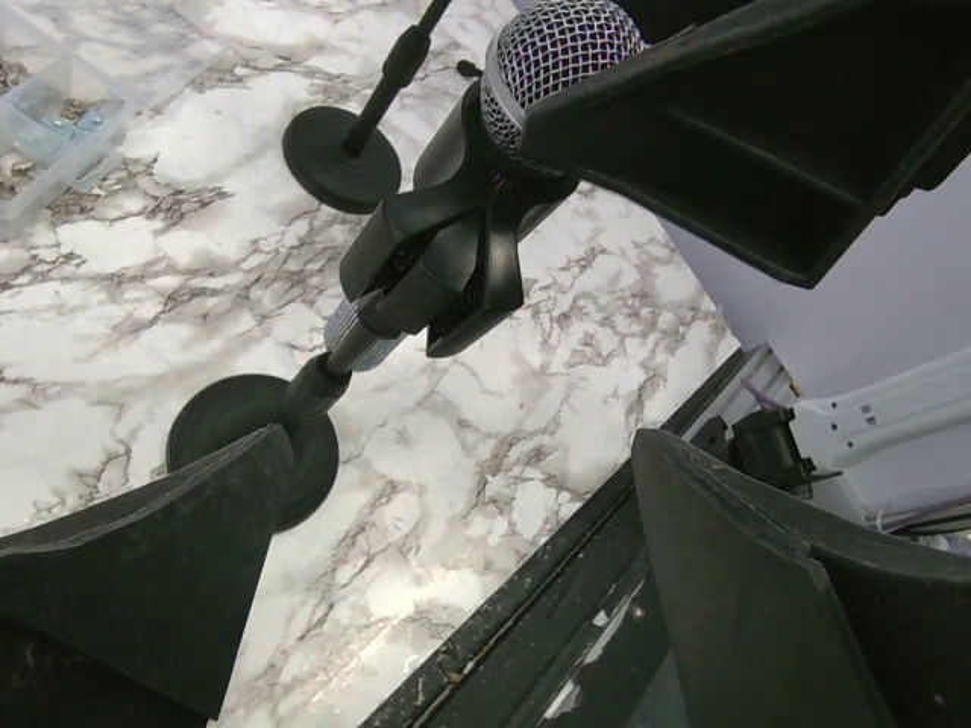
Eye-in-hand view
left or right to line up w/ the clip stand seen at (339, 155)? Return JSON. Answer: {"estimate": "left"}
Distance of the grey microphone seen at (562, 41) from the lens, in inches? Return JSON. Answer: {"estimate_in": 6.5}
Could you tell me how far to the left or right the grey microphone seen at (562, 41) is from the fingers, in inches? Return JSON. Use signs: + is right. Answer: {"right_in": 1.0}
Depth of the clip stand seen at (339, 155) from the viewer, in inches? Return JSON. Answer: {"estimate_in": 20.6}
